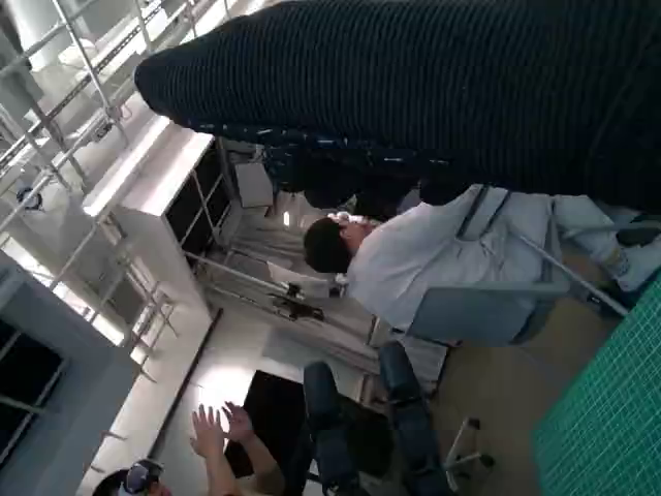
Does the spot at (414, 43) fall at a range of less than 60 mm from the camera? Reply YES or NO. NO
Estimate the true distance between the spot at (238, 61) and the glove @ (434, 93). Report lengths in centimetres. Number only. 4.4
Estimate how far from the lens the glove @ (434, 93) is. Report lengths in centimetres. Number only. 8.1
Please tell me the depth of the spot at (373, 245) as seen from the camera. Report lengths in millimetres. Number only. 1160
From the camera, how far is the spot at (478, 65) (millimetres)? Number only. 77
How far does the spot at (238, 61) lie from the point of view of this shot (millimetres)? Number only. 93
